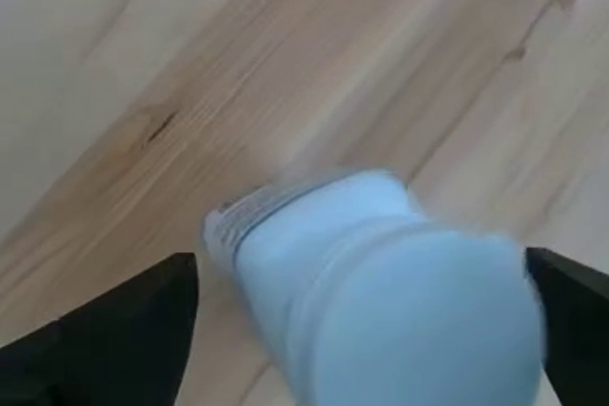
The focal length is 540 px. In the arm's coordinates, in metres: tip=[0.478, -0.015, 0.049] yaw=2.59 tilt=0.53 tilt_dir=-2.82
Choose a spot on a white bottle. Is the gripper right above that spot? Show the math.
White bottle: pixel (395, 306)
Going straight down, the gripper lands at: (361, 276)
Offset right in the picture: about -0.011 m (measured in the arm's xy plane; from this camera angle, the point appears right of the landing spot)
Offset up in the picture: about 0.000 m
Picture right, in the arm's axes = (cos(yaw), sin(yaw)) = (cos(2.59), sin(2.59)) = (-0.852, 0.524)
Picture up, in the arm's axes = (-sin(yaw), cos(yaw)) = (-0.524, -0.852)
Move = offset right * picture right + offset up * picture up = -0.011 * (-0.852, 0.524) + 0.000 * (-0.524, -0.852) = (0.009, -0.006) m
New position = tip + move = (0.478, -0.015) + (0.009, -0.006) = (0.487, -0.021) m
Distance to move = sqrt(0.009^2 + (-0.006)^2) = 0.011 m
Lined up (within 0.02 m)? 0.011 < 0.02, so yes
